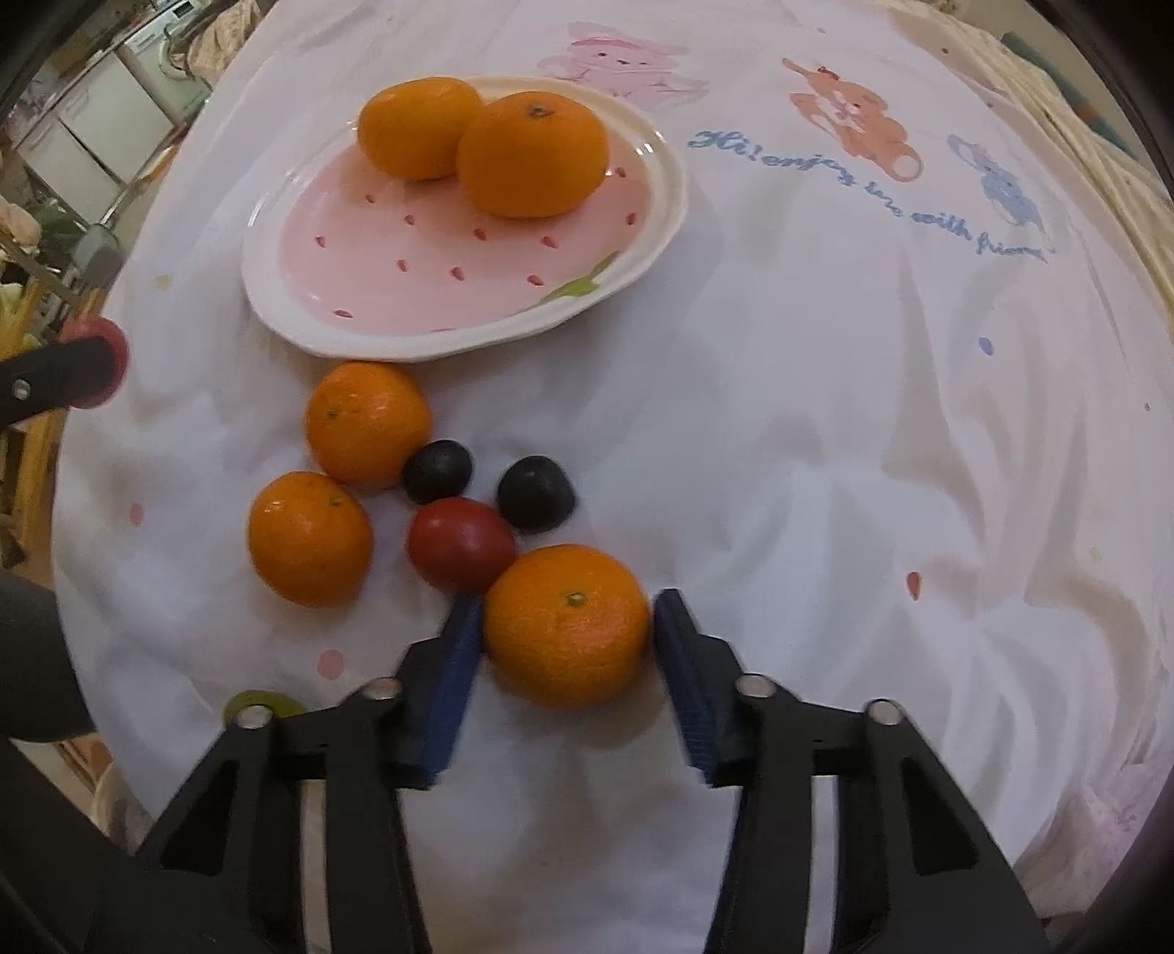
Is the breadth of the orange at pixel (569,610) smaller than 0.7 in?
No

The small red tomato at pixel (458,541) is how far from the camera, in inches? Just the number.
4.8

